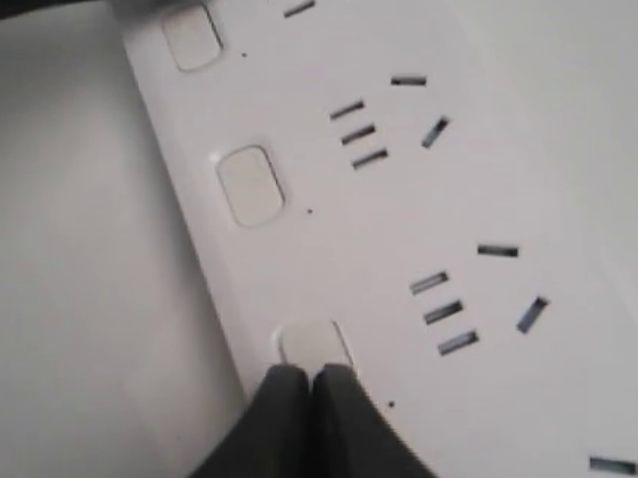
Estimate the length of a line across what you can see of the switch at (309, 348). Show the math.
True size ≈ 1.2 cm
Opposite edges: (281, 357), (341, 339)
Apparent size = sqrt((341 - 281)^2 + (357 - 339)^2) = 63 px
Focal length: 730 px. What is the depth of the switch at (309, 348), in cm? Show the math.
Distance from the camera = focal length * true size / apparent size = 730 * 1.2 / 63 = 13.9 cm
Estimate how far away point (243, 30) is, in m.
0.171
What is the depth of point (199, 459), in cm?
16.6
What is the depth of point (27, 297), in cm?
18.8
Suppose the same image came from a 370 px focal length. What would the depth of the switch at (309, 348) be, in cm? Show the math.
Distance from the camera = focal length * true size / apparent size = 370 * 1.2 / 63 = 7.0 cm
